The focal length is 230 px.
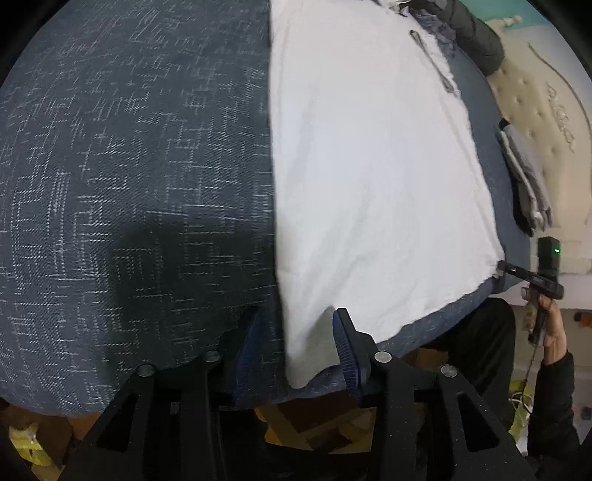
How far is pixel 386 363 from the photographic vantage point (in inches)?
2.76

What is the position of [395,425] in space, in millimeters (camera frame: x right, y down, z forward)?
(27, 46, 44)

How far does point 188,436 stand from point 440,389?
7.6cm

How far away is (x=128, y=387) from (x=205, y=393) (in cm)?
2.9

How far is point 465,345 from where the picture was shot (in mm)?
351

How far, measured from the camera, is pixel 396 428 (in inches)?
1.67

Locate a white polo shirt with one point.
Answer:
[370, 166]

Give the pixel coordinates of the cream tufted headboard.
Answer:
(547,92)

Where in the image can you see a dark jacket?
(477, 33)

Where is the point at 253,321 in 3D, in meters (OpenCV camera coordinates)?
(-0.019, 0.031, 0.100)

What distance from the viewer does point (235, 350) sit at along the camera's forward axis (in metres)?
0.078

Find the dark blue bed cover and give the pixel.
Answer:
(129, 147)

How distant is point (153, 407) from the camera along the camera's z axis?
48 mm

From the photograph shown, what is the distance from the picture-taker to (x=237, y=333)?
0.090 meters

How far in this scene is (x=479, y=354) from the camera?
1.019 ft

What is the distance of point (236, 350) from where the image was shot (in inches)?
3.08
